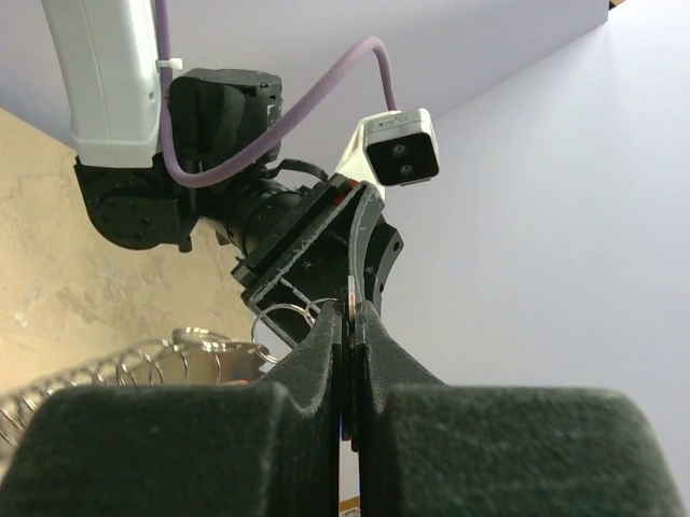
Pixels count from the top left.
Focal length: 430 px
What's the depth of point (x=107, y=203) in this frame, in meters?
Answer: It's 0.279 m away.
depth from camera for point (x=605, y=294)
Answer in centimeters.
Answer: About 67.2 cm.
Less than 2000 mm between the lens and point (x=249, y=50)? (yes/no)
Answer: Yes
